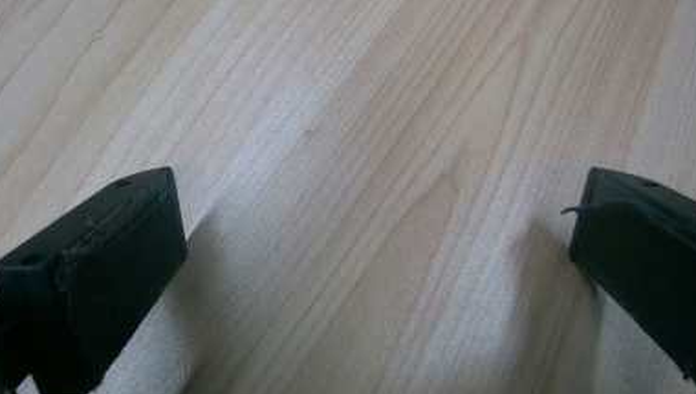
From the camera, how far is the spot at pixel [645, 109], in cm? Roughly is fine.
11 centimetres
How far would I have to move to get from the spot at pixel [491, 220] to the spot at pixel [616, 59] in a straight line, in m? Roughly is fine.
0.07 metres
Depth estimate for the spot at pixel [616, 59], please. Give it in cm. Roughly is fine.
12 centimetres
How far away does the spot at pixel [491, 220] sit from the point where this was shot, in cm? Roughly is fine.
10 centimetres
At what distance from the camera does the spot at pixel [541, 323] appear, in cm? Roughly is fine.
9 centimetres
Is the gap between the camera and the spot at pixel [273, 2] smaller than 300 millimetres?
yes
